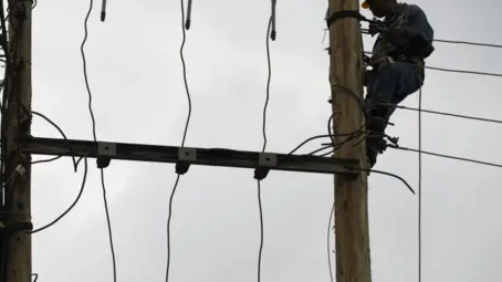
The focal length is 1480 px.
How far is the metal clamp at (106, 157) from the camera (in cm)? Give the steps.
Edges: (102, 141), (102, 169)
Actual span ≈ 19.0 cm
Span in the image = 169 - 141 = 28 px
Depth = focal length * actual span / span in the image = 1480 * 19.0 / 28 = 1004.3 cm
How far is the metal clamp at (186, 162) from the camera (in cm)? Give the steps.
Edges: (182, 146), (182, 175)
Actual span ≈ 19.9 cm
Span in the image = 175 - 146 = 29 px
Depth = focal length * actual span / span in the image = 1480 * 19.9 / 29 = 1015.6 cm
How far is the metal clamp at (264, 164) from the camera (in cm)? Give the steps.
Edges: (262, 151), (262, 180)
Actual span ≈ 20.2 cm
Span in the image = 180 - 151 = 29 px
Depth = focal length * actual span / span in the image = 1480 * 20.2 / 29 = 1030.9 cm
